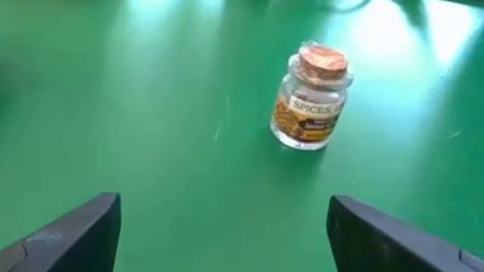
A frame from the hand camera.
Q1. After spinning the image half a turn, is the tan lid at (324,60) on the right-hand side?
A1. No

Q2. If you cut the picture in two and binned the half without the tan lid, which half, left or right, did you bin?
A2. Left

